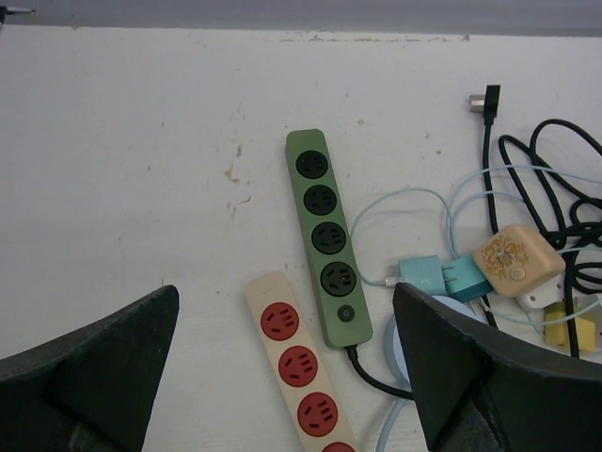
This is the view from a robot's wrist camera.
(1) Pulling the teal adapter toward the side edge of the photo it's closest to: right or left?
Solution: Right.
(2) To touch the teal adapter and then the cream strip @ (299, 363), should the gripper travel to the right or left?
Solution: Left.
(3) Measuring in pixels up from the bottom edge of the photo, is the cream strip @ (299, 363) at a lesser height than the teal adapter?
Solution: Yes.
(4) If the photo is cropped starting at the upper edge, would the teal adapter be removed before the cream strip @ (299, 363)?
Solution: Yes.
